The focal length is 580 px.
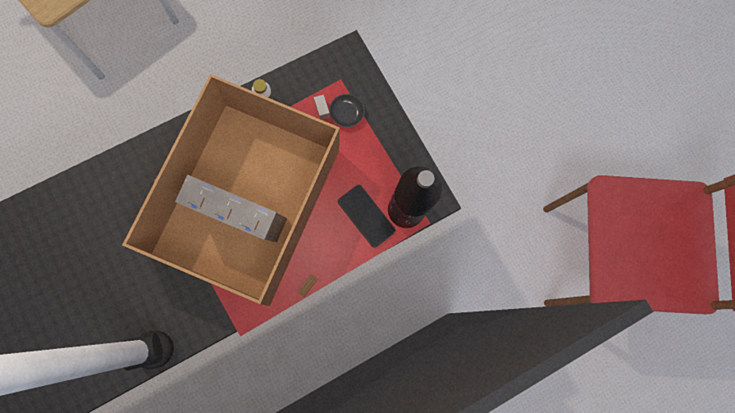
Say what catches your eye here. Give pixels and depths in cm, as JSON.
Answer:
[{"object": "bottle", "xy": [414, 197], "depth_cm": 111.1}, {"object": "bowl", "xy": [346, 110], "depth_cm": 140.8}, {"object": "phone", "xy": [366, 215], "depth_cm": 135.5}, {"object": "block", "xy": [321, 107], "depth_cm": 137.6}]

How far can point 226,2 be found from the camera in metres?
2.470

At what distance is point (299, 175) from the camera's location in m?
1.371

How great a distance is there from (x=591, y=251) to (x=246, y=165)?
115.8 centimetres

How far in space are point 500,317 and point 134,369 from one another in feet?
2.789

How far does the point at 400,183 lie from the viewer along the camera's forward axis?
3.728ft

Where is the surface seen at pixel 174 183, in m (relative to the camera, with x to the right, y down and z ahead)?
(-0.425, -0.051, 1.273)

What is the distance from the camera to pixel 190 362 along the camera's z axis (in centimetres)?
217.6

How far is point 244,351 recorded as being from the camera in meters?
2.194

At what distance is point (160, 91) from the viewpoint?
7.797 ft

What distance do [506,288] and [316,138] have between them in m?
1.259

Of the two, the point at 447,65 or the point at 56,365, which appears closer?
the point at 56,365

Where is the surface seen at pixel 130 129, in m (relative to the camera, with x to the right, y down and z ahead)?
(-0.960, -0.310, 2.338)

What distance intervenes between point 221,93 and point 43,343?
677mm

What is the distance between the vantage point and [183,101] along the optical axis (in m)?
2.374

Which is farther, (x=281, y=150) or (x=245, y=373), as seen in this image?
(x=245, y=373)

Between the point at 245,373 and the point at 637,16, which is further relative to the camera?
the point at 637,16

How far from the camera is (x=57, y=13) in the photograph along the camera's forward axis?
6.334 feet
